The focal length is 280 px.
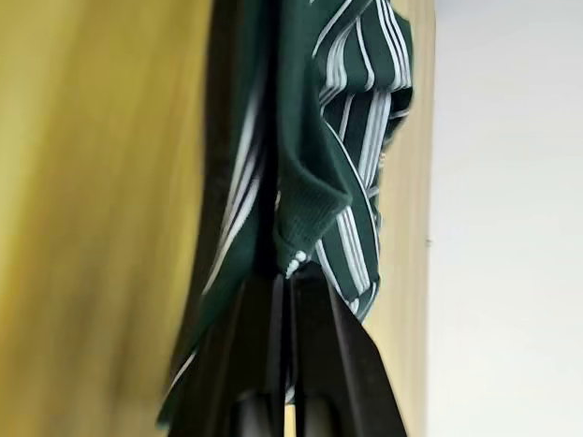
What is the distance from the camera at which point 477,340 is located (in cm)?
54.7

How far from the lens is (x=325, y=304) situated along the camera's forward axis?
68mm

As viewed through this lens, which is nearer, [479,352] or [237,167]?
[237,167]

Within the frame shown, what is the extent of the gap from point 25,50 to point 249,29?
0.248 ft

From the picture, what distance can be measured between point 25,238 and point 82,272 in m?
0.02

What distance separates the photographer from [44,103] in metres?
0.09

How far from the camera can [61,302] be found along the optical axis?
91 millimetres

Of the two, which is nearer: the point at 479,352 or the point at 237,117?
the point at 237,117

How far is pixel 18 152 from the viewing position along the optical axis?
0.09m

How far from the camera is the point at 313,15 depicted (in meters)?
0.14

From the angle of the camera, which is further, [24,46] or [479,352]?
[479,352]

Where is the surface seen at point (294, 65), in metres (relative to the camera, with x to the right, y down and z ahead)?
(0.001, -0.060, 0.115)

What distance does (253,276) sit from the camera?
0.240ft

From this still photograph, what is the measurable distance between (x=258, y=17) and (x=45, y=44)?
0.07 m

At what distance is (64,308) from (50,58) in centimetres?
8.1

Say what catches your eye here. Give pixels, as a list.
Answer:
- T-shirt (335, 153)

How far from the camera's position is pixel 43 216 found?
0.292 ft

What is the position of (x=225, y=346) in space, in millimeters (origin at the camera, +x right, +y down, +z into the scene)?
(-14, 28, 60)
